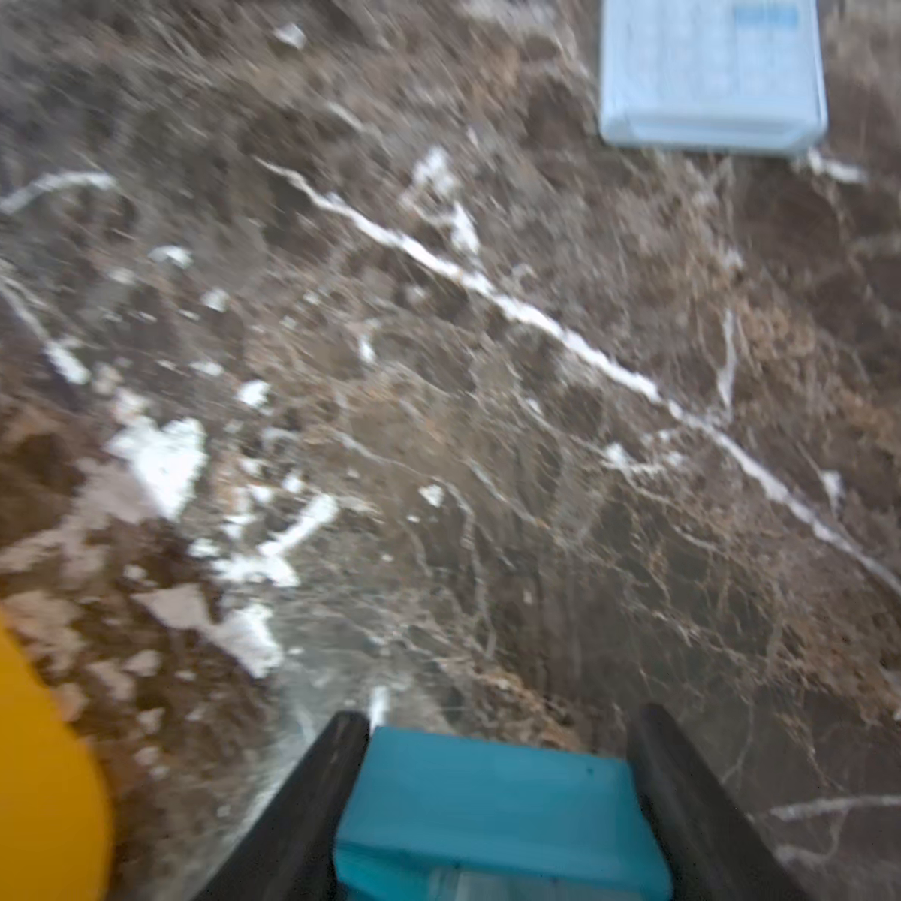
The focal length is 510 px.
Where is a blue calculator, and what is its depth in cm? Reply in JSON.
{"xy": [709, 78], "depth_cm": 18.4}
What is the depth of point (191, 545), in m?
0.16
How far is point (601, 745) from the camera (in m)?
0.15
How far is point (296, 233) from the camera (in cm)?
18.9
